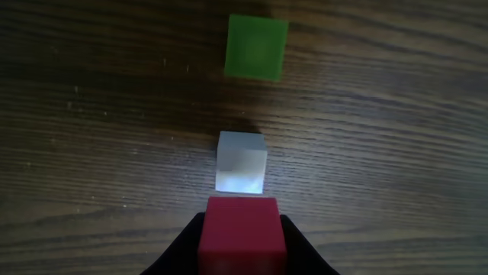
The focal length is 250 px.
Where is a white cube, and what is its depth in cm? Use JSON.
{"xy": [242, 162], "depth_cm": 12.8}
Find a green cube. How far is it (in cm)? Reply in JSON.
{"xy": [257, 47], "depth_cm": 10.8}
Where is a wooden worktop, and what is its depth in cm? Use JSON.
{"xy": [91, 153], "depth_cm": 15.4}
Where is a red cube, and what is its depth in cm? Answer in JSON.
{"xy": [239, 223], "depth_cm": 8.2}
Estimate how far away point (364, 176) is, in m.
0.162
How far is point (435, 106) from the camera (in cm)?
14.7
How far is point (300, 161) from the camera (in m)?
0.158
